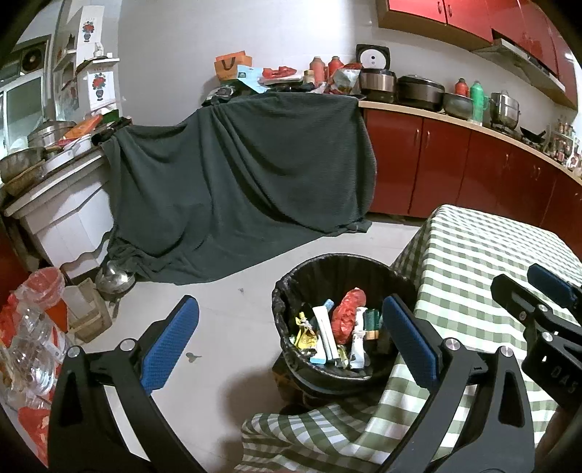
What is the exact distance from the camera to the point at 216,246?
127.1 cm

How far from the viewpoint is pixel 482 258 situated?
262 millimetres

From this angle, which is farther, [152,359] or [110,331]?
[110,331]

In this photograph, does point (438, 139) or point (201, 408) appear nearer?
point (201, 408)

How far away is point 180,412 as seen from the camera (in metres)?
0.527

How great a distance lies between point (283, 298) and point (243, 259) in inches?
35.89

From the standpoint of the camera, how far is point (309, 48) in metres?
1.266

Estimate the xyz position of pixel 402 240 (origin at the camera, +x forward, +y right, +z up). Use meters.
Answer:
(1.262, 0.681, -0.031)

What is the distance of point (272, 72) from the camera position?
47.09 inches

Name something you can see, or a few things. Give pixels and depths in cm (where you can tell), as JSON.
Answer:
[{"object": "white cabinet", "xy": [69, 222]}, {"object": "red bag", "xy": [347, 313], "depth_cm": 33.8}, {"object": "dark cloth", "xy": [236, 175], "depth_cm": 134.9}, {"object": "black-lined trash bin", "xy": [291, 291], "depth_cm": 33.5}]

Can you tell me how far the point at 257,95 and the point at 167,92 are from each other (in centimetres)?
122.5

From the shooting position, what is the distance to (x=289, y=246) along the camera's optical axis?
4.149 ft

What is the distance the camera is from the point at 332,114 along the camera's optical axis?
42.88 inches

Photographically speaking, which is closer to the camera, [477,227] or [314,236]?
[477,227]

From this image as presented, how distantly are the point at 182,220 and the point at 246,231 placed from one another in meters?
0.406

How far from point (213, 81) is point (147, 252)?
150.1cm

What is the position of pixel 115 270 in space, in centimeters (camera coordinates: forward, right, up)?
(93.2, -95.4, -19.1)

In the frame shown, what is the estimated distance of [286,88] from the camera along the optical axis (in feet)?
3.719
